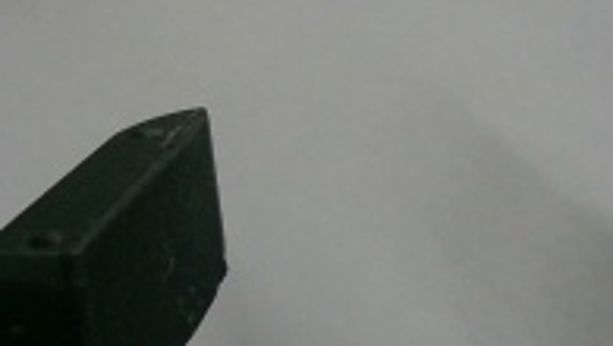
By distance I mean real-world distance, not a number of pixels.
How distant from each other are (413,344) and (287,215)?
0.146ft

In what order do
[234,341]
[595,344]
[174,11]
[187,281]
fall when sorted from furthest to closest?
[174,11] → [234,341] → [595,344] → [187,281]

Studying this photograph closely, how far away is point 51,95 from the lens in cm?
21.7

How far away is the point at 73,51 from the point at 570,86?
14.9 cm

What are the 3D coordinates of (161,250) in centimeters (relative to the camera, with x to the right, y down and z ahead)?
(-1.7, 0.9, 8.7)

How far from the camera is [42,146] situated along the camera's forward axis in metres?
0.209

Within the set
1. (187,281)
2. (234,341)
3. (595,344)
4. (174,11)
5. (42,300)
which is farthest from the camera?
(174,11)

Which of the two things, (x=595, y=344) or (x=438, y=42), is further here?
(x=438, y=42)

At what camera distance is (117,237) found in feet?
0.254

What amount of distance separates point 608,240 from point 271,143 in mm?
86

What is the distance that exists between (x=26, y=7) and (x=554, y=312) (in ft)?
0.642

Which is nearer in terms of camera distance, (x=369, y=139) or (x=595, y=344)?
(x=595, y=344)

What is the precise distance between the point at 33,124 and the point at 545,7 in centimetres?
14.9

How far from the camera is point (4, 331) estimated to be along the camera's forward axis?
0.075 m

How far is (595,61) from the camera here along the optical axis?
0.150 meters

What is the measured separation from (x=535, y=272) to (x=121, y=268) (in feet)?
0.289

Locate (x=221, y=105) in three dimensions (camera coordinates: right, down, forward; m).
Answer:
(-0.021, -0.018, 0.189)

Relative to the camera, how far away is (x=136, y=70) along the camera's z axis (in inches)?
8.20

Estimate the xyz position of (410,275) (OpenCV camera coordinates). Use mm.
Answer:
(23, 22, 146)

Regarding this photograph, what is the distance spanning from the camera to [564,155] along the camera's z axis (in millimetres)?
143

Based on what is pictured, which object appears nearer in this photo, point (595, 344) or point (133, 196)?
point (133, 196)

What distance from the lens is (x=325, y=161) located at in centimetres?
16.8

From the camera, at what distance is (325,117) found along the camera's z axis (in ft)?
0.571
